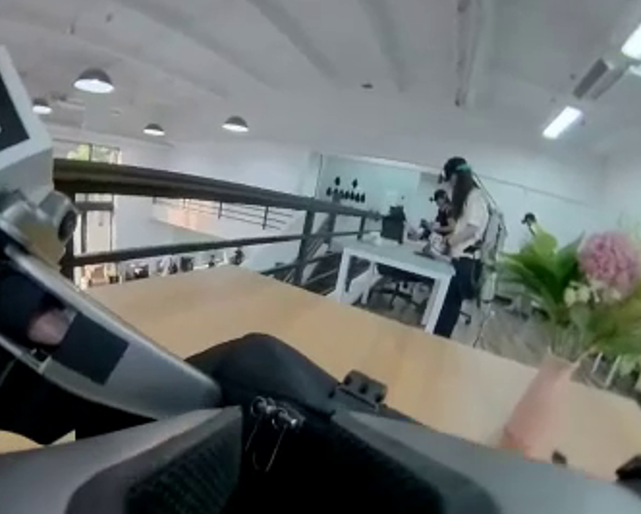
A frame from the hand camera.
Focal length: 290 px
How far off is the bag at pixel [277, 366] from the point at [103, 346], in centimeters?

8.8cm

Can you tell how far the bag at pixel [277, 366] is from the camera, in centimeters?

14.8cm

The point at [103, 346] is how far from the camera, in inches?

3.3in

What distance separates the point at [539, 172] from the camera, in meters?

4.426m

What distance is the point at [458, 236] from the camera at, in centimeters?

218.8cm

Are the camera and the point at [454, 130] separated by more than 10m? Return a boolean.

false

